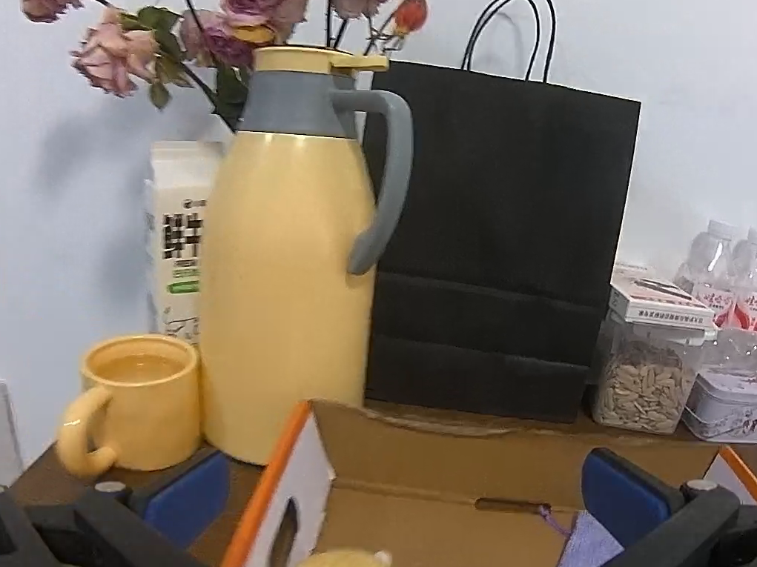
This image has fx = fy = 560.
* **larger camera distance the black paper bag or the yellow thermos jug:** The black paper bag.
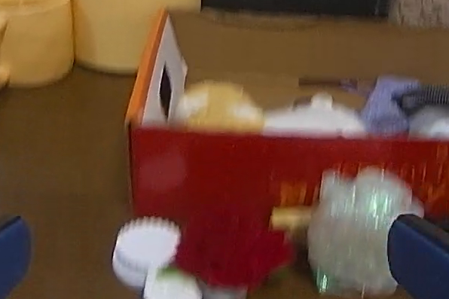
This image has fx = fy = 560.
* **larger camera distance the red flower @ (227, 248) or the box @ (181, 174):** The box.
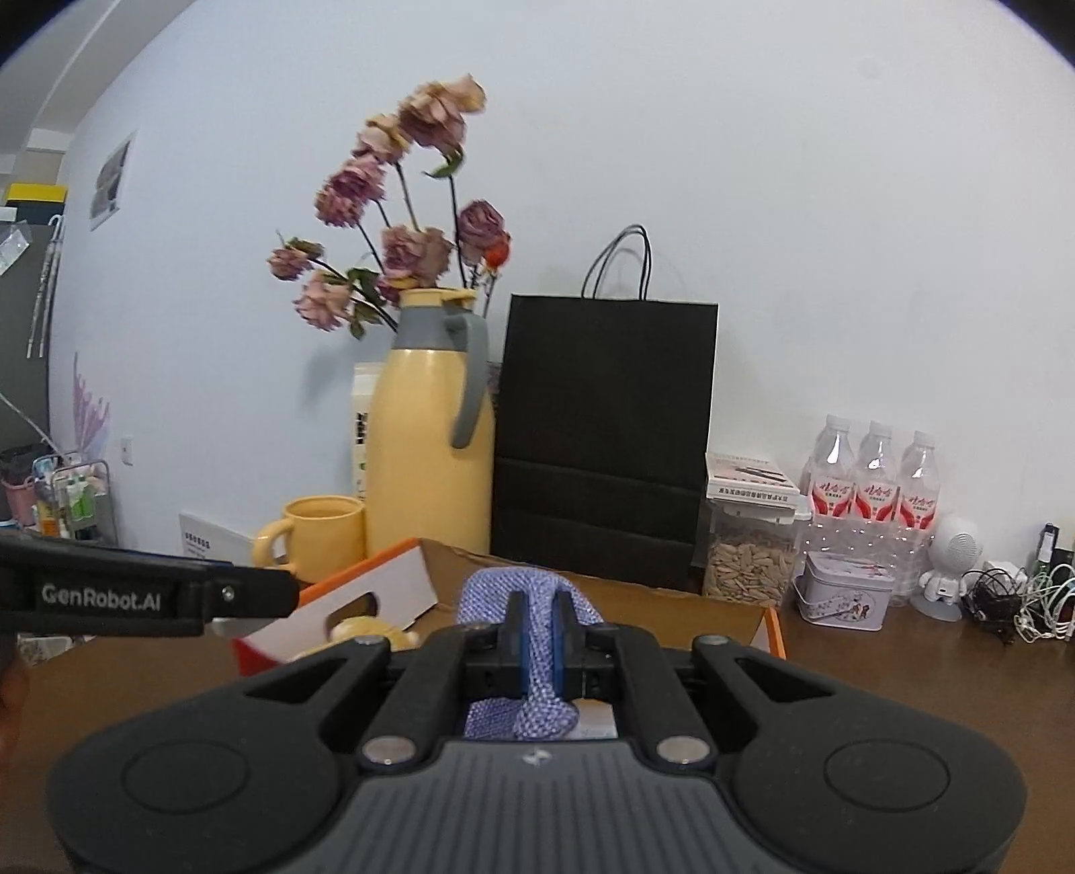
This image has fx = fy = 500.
* **larger camera distance the yellow jug or the lilac woven cloth:** The yellow jug.
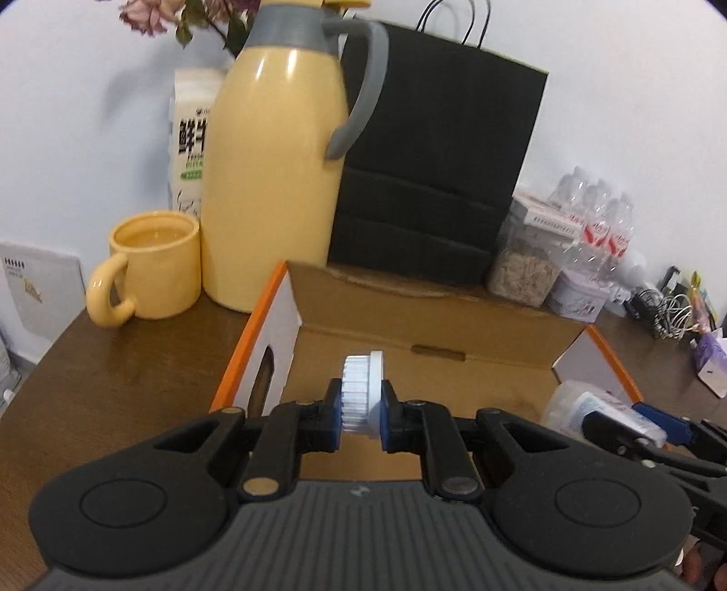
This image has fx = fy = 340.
* **larger camera distance the white ridged lid @ (362, 370) or the yellow mug:** The yellow mug.
